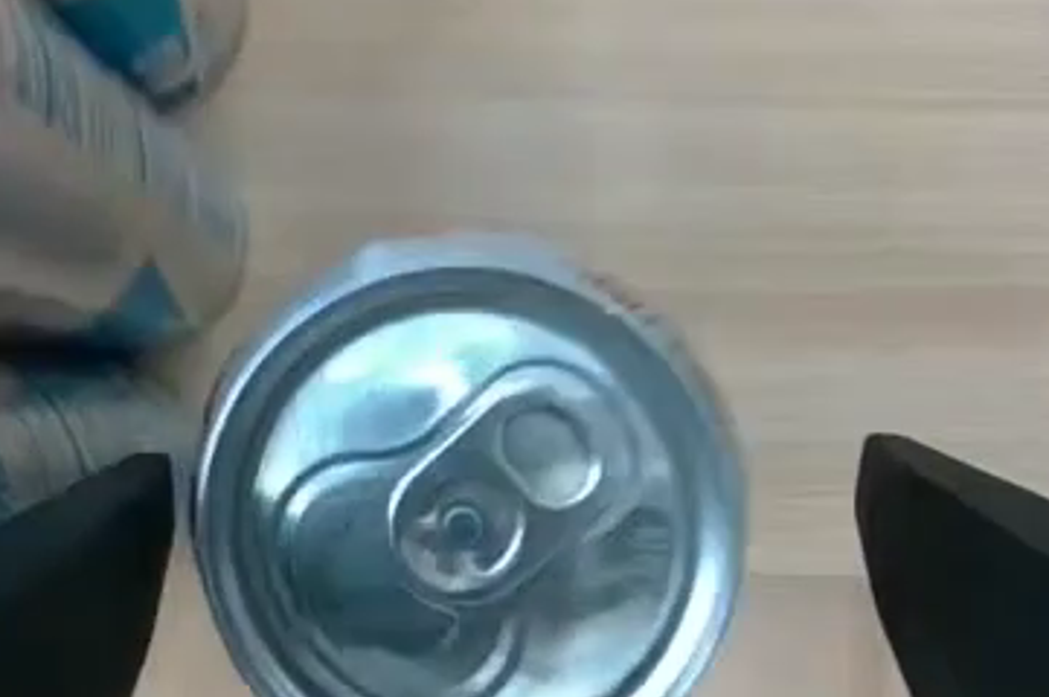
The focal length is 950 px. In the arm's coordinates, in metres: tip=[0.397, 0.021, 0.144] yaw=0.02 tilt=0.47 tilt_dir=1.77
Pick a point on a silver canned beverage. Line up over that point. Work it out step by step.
Silver canned beverage: pixel (463, 515)
Spot straight below the gripper: (482, 496)
Error right in the picture ≈ -0.002 m
Error up in the picture ≈ -0.002 m
Picture right, in the arm's axes = (cos(yaw), sin(yaw)) = (cos(0.02), sin(0.02)) = (1.000, 0.020)
Picture up, in the arm's axes = (-sin(yaw), cos(yaw)) = (-0.020, 1.000)
Move = error right × picture right + error up × picture up = -0.002 × (1.000, 0.020) + (-0.002) × (-0.020, 1.000) = (-0.002, -0.002) m
Goal = tip + move = (0.397, 0.021) + (-0.002, -0.002) = (0.395, 0.019) m
Distance to move = √((-0.002)² + (-0.002)²) = 0.003 m
Already lined up (within 0.02 m)? 0.003 < 0.02, so yes
